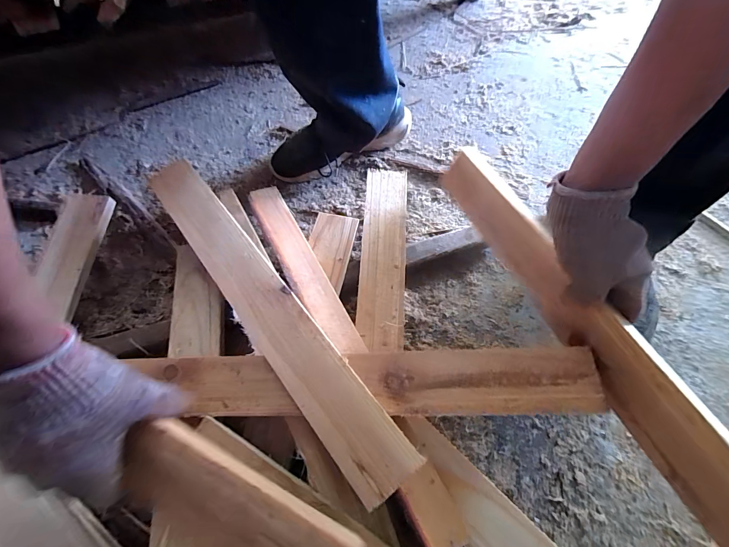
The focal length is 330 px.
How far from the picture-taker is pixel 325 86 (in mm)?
443

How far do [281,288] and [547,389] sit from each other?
293mm

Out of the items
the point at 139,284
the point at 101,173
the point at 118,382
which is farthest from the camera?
the point at 101,173

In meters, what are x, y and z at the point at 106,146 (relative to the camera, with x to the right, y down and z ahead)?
(-0.510, -0.252, 0.655)

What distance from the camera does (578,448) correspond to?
0.38 metres

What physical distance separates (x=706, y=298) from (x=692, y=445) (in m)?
0.34

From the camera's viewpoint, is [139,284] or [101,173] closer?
[139,284]

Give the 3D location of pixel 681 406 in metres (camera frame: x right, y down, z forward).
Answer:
(0.265, 0.111, 0.276)

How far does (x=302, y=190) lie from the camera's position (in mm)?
593

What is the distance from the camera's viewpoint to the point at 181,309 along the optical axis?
42.7 cm

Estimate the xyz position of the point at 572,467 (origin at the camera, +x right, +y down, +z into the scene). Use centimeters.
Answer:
(23.6, 22.0, 37.4)

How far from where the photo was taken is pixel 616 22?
86.9 cm

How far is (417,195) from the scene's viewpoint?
1.914 feet

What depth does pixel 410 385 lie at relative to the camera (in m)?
0.33

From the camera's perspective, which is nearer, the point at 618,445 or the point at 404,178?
the point at 618,445

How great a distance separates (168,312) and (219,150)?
1.163 ft

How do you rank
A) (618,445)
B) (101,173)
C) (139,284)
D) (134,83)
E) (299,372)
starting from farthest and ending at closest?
(134,83) > (101,173) > (139,284) > (618,445) > (299,372)

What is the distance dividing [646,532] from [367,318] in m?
0.37

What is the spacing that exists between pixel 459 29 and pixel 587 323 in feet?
2.87

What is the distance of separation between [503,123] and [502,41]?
32.0 cm

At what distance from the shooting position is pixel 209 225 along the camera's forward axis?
42.6 cm

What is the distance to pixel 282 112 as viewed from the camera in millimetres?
707
